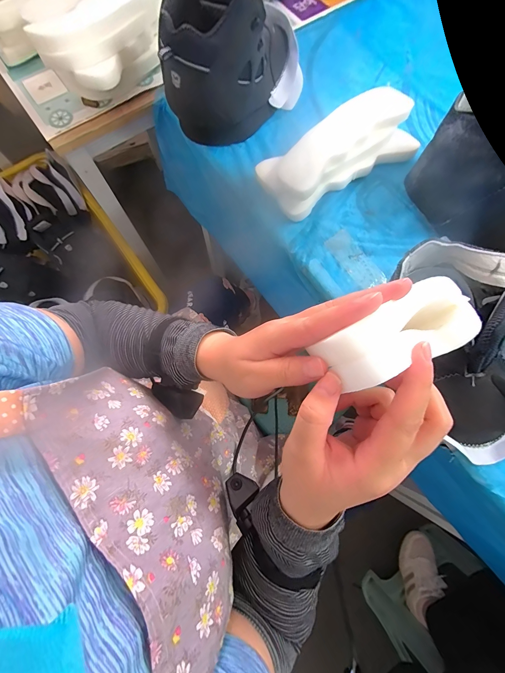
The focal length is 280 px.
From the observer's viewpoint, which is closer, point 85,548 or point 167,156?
point 85,548

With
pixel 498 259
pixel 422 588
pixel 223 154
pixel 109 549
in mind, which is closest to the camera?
pixel 109 549

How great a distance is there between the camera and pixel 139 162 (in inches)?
55.21

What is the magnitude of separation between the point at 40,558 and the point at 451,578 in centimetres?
113.7

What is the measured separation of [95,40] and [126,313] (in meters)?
0.42

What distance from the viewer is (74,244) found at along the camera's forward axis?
39.97 inches

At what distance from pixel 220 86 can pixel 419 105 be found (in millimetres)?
396

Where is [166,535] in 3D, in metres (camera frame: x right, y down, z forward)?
(-0.070, 0.161, 0.225)

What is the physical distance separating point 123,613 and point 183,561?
0.158 feet

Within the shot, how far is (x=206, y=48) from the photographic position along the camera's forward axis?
365mm

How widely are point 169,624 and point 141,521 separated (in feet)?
0.21

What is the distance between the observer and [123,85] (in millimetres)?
495

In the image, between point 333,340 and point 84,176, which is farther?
point 84,176

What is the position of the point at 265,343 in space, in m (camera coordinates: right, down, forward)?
(0.010, 0.005, 0.204)

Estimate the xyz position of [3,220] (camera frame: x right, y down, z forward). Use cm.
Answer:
(-76.6, -35.9, 85.6)

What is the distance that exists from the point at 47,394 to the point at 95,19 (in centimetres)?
56.1

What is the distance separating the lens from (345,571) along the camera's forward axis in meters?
1.00

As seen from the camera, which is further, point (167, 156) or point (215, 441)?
point (167, 156)

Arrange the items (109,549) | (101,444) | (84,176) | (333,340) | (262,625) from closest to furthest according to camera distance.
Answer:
(333,340) → (109,549) → (101,444) → (262,625) → (84,176)

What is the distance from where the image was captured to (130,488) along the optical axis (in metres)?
0.23

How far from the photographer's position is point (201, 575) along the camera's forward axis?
0.22 metres

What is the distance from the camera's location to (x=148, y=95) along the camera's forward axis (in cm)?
52.7

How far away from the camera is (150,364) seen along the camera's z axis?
0.31 m
